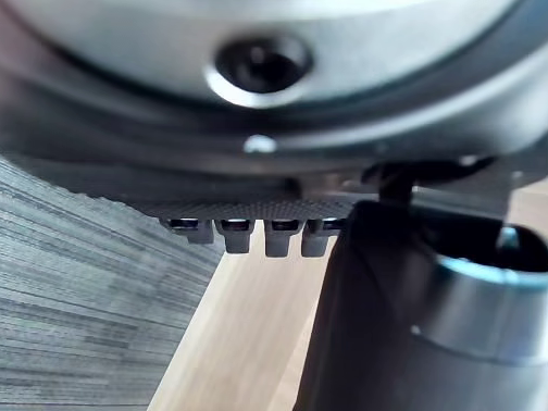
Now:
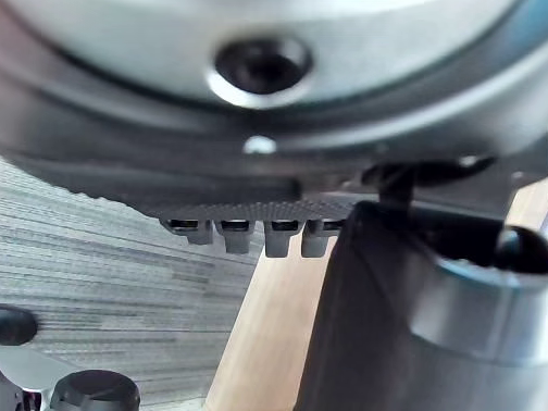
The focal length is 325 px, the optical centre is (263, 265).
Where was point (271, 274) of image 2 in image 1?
[201, 339]
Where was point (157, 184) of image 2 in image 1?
on the gripper
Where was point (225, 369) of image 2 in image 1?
out of view
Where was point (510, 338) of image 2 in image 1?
moved
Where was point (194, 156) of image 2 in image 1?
on the gripper
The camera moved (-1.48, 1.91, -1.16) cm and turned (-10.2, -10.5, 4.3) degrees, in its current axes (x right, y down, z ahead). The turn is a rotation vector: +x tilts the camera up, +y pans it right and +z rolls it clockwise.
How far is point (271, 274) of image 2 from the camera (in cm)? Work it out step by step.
In image 1: (201, 339)
Lens distortion: small
With the camera's turn undone = (201, 339) rotated by (10.2, 10.5, -4.3) degrees = (265, 281)
Shift in y = 281 - 274 = 7 px, too small to triangulate
Depth ~ 77.4 cm
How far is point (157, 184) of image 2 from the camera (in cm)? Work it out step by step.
In image 1: it moves with the camera, so can't triangulate
Depth ~ 5.8 cm
